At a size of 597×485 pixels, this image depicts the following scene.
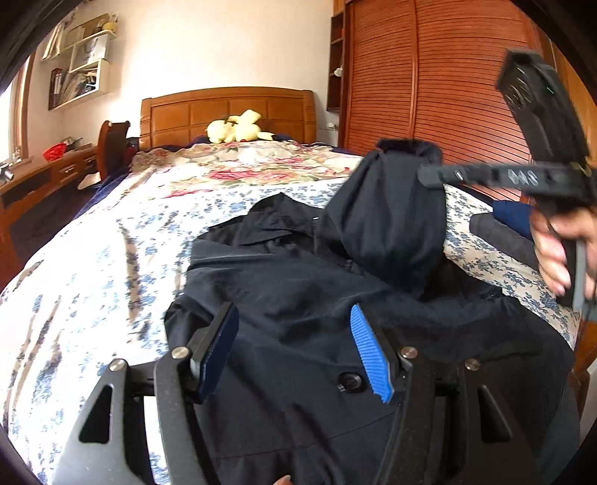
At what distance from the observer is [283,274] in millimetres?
303

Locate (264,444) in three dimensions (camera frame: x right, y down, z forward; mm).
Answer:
(-23, 142, 120)

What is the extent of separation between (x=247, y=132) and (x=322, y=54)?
3.719ft

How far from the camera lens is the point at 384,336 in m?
0.084

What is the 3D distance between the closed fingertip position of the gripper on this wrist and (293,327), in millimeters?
97

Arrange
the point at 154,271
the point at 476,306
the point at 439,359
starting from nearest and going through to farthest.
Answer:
the point at 439,359 < the point at 476,306 < the point at 154,271

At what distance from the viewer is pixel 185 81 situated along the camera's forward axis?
130.8 cm

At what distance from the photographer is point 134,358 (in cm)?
18.7

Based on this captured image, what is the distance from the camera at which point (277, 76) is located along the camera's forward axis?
1.550 meters

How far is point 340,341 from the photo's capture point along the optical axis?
0.223m

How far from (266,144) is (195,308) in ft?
4.677

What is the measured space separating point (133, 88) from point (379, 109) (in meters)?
1.887

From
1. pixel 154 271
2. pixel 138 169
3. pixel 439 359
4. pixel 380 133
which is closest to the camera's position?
pixel 439 359

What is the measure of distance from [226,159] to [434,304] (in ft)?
4.400

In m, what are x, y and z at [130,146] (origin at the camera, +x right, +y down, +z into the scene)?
(-1.165, -0.717, 1.175)

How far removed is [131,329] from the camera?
21.5cm

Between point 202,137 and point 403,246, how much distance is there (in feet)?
5.346

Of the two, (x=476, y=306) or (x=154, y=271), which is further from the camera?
(x=154, y=271)

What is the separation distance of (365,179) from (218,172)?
903 millimetres

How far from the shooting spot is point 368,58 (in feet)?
3.629

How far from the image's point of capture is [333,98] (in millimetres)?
1730

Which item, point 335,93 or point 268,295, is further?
point 335,93

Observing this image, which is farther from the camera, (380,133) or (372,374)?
(380,133)

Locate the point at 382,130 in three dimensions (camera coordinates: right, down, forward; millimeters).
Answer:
(534, -731, 1212)

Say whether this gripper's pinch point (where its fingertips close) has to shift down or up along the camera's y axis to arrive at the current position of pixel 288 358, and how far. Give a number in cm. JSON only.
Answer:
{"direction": "down", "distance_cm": 7.1}

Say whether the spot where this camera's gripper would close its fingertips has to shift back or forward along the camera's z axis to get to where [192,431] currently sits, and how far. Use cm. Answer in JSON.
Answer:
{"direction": "back", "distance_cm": 9.0}

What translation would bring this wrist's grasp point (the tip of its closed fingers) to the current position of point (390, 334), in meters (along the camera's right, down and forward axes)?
(0.040, 0.001, -0.045)
